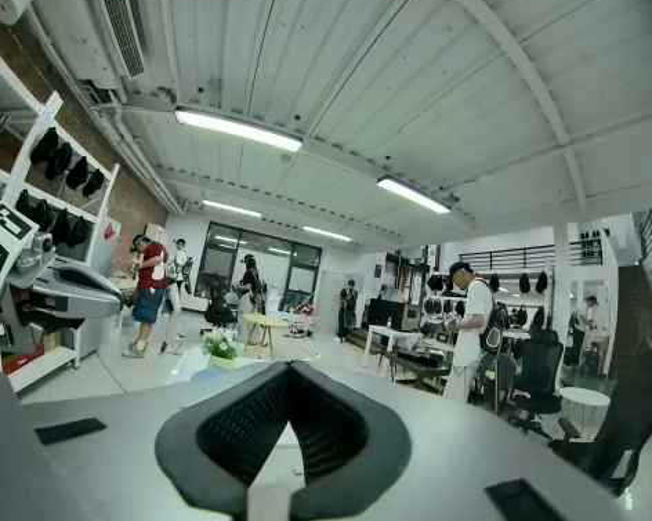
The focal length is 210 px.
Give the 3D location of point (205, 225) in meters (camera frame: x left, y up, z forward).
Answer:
(2.979, 0.876, 4.612)

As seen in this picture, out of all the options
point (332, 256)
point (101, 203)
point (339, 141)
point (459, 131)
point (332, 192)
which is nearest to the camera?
point (101, 203)

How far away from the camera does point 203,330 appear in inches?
133.99

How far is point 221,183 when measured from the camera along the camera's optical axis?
11.871ft

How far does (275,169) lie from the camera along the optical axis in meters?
3.057

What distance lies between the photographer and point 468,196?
290.7cm

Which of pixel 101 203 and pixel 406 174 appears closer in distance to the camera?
pixel 101 203

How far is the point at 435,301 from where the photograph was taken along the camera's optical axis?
3573 millimetres

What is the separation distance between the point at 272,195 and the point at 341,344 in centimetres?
379.3

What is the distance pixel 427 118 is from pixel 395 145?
0.523m

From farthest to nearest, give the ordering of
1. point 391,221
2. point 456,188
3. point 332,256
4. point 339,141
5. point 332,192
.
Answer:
point 332,256
point 391,221
point 332,192
point 456,188
point 339,141

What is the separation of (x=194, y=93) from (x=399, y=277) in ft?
19.650

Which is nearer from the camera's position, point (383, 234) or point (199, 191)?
point (199, 191)

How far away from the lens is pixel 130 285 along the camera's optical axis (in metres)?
2.235

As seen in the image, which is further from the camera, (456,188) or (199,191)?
(199,191)

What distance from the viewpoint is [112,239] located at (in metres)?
1.571

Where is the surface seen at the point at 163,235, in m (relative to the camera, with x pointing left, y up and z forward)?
(3.667, 0.580, 3.878)

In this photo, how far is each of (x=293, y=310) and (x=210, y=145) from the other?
4024 millimetres

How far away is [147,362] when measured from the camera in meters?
1.793

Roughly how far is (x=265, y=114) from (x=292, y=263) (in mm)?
3673

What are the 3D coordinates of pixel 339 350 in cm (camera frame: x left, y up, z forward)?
(-32.5, -196.2, 443.0)

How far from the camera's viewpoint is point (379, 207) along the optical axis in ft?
12.998

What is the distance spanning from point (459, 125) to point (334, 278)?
4435 millimetres
